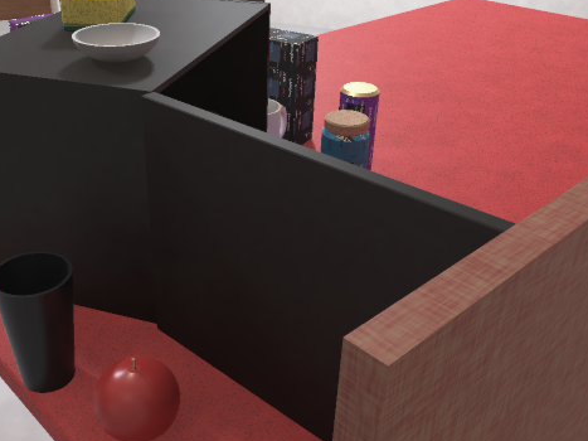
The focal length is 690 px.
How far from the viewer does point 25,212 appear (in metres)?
0.675

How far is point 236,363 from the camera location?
618 millimetres

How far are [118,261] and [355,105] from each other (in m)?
0.416

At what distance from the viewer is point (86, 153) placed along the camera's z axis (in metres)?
0.620

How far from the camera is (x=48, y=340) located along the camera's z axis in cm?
57.4

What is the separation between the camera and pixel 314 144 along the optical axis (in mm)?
1110

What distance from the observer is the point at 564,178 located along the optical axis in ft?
3.405

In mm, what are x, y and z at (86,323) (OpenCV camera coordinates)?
(-214, 106, 694)

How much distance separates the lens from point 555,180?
1.029 meters

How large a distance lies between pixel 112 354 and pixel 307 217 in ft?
0.921

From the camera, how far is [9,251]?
70.7cm

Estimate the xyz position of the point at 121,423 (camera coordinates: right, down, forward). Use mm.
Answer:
(-135, 159, 529)

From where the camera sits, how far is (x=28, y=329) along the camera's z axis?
560 millimetres

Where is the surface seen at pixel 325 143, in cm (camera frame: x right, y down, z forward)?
(3.9, -9.7, 86.8)

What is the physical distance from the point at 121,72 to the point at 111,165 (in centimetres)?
8.5

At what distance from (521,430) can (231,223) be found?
0.854ft
